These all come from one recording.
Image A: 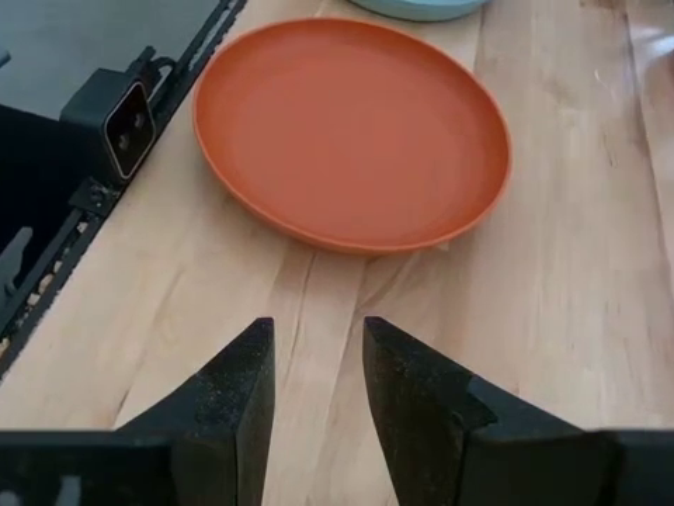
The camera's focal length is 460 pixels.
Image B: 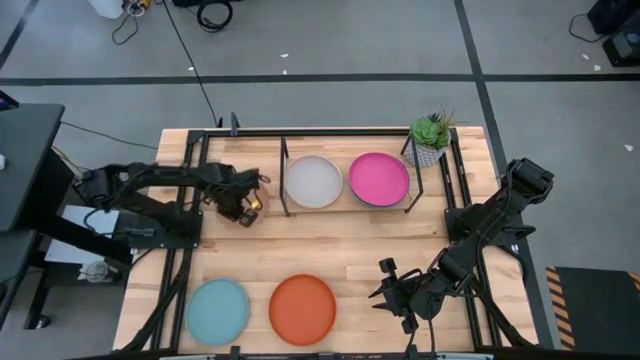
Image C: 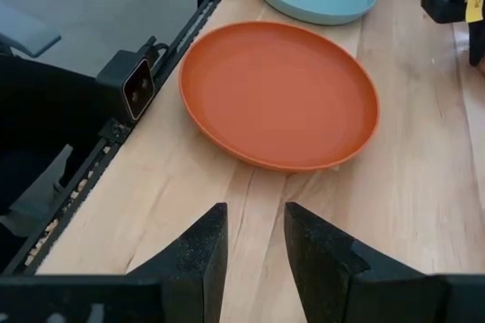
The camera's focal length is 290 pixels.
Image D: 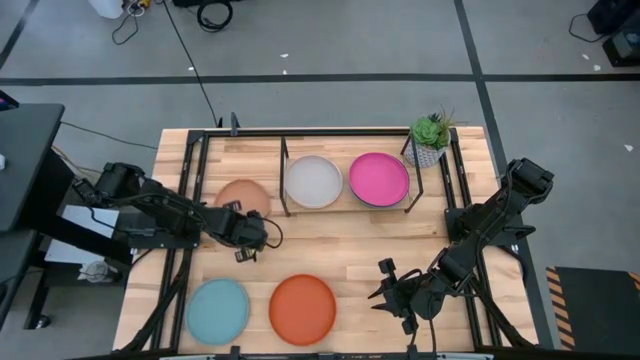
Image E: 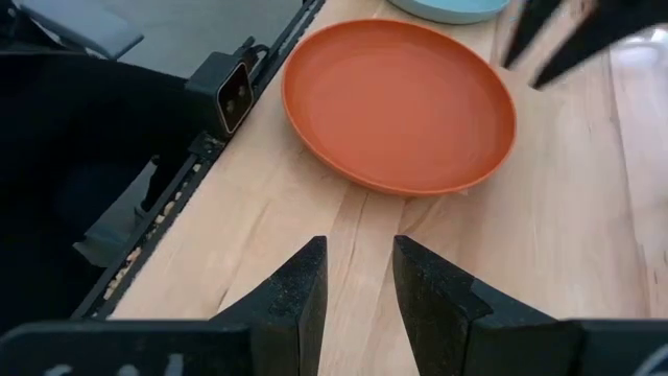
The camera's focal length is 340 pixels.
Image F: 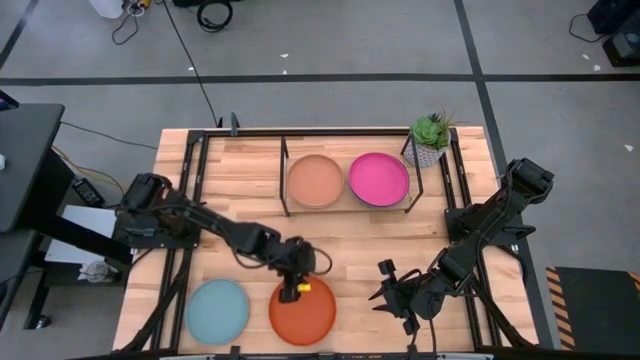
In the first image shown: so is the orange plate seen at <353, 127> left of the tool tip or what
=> no
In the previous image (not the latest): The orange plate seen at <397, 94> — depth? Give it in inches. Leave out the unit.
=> 12.0
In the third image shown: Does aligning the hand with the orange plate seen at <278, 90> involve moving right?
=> yes
